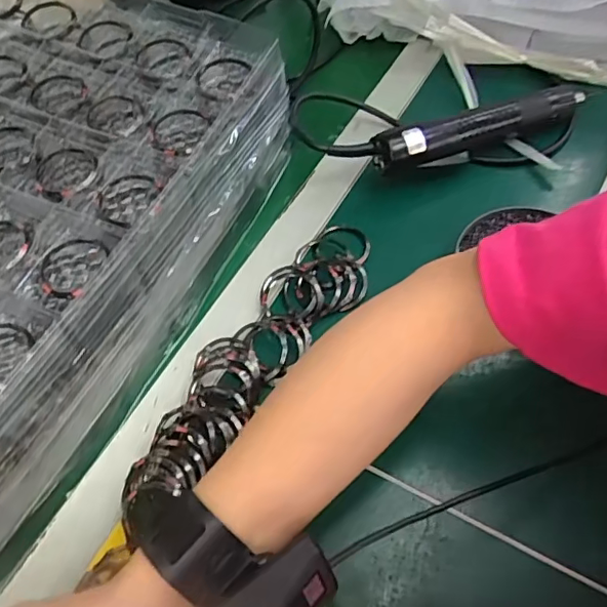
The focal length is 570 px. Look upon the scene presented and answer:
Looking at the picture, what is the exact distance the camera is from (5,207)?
0.409 m

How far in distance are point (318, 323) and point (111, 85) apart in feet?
0.873

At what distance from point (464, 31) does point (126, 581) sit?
53.5 cm

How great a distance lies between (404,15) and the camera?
56.8 cm

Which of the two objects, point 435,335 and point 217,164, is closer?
point 435,335

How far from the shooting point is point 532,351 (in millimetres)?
298

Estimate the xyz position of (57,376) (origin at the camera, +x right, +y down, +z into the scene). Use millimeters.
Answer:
(-151, 45, 353)

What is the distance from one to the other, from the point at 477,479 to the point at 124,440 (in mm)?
240

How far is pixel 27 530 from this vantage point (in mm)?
383

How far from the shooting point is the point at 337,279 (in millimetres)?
459

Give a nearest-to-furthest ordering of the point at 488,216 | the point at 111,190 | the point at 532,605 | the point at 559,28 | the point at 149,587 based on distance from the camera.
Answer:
the point at 149,587 < the point at 532,605 < the point at 111,190 < the point at 488,216 < the point at 559,28

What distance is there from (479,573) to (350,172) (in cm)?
33.8

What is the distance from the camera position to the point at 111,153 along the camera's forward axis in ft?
1.409

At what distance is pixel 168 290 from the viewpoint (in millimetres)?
435

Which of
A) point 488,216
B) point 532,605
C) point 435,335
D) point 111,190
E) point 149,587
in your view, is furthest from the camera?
point 488,216

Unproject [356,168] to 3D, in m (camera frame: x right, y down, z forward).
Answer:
(0.048, -0.122, 0.519)

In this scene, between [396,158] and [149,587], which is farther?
[396,158]

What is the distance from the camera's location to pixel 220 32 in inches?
19.13

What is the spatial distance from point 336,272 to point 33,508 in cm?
27.3

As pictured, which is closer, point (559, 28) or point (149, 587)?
point (149, 587)

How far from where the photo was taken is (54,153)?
17.16 inches

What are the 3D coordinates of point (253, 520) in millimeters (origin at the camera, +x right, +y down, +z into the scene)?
(-24, 106, 281)

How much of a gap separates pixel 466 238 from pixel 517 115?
0.437 ft
